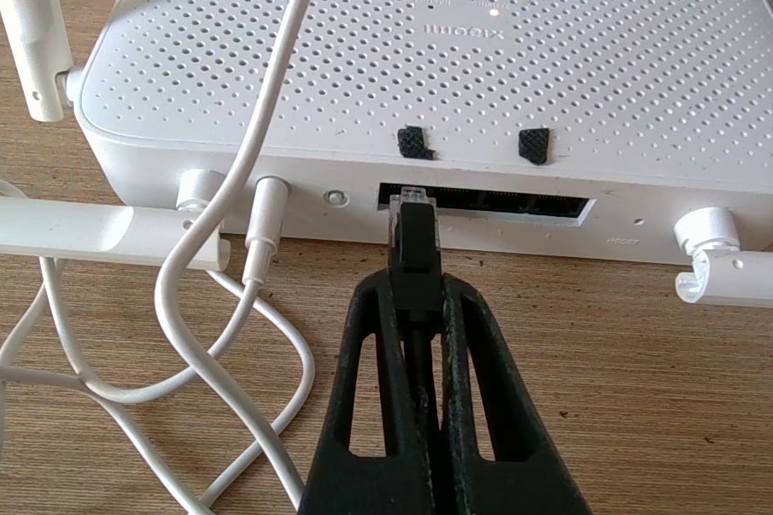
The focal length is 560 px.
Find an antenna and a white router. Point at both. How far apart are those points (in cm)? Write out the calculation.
Antenna: at (38, 45), depth: about 14.6 cm
White router: at (608, 129), depth: about 14.3 cm
Gap in the image plane: about 15.2 cm
Depth gap = 14.6 - 14.3 = 0.3 cm
Distance = sqrt(gap in the image plane^2 + depth gap^2) = sqrt(15.2^2 + 0.3^2) = 15.2 cm
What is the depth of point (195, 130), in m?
0.136
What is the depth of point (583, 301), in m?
0.156
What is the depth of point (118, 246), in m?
0.132
